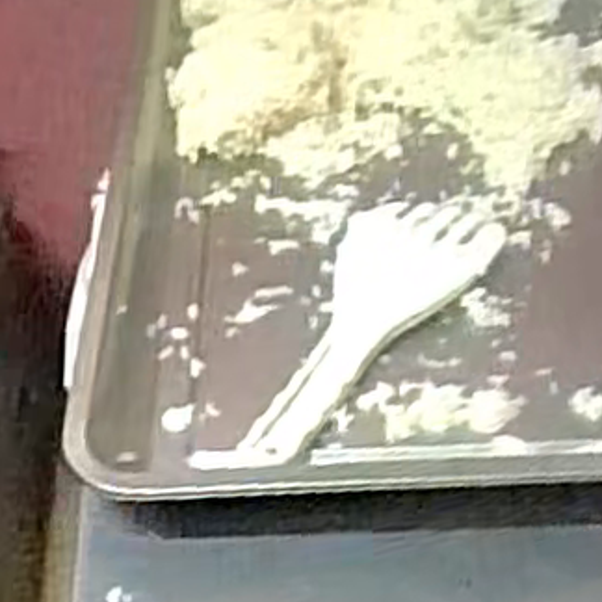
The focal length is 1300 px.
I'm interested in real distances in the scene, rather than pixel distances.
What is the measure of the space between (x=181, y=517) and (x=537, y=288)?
26.4cm

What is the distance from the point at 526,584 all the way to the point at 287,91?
403 millimetres

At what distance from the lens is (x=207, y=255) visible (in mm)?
825

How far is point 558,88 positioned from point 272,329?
0.946 feet

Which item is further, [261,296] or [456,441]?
[261,296]

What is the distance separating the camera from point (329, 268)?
799 millimetres

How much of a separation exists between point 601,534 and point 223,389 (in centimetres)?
22.5

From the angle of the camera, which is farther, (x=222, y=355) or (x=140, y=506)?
(x=222, y=355)

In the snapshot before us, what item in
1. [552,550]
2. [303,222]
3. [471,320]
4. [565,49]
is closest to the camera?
[552,550]

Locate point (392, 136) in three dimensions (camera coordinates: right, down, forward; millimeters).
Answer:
(63, -112, 903)

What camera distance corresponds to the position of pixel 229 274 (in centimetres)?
81.0

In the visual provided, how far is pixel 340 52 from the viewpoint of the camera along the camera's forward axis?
91.5cm

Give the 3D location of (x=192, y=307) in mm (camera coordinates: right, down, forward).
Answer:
(-65, 4, 788)

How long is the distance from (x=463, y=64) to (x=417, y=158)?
0.09 metres

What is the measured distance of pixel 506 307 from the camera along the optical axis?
764 millimetres

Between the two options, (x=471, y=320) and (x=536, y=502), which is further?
(x=471, y=320)

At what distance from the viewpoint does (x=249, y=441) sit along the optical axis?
68.5cm

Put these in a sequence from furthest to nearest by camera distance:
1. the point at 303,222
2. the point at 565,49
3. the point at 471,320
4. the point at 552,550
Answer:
the point at 565,49 > the point at 303,222 > the point at 471,320 > the point at 552,550

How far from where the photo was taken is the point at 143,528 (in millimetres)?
654

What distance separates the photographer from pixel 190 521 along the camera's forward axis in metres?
0.65

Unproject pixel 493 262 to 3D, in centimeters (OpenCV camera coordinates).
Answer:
(11.7, -2.3, 79.0)

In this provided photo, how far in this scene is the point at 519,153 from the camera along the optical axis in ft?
2.87

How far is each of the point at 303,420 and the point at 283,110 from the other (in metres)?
0.27
